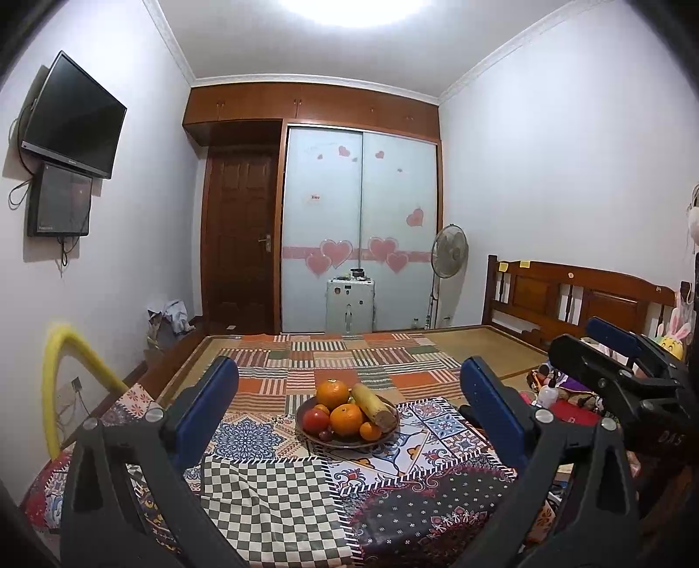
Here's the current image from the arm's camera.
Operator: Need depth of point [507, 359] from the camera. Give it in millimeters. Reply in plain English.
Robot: The distance between the lens and point [507, 359] is 1185 mm.
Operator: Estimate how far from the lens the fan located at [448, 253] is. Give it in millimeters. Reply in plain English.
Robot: The fan located at [448, 253] is at a depth of 1986 mm.
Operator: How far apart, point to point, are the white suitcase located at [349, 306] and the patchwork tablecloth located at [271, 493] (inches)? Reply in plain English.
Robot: From the white suitcase located at [349, 306] to the patchwork tablecloth located at [271, 493] it is 69.4 in.
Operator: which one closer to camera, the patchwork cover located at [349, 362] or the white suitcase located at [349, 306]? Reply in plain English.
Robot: Of the patchwork cover located at [349, 362] and the white suitcase located at [349, 306], the shallower in depth is the patchwork cover.
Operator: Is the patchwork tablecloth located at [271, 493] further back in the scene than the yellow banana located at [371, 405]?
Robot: No.
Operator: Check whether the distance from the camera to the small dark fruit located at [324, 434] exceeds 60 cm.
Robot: No.
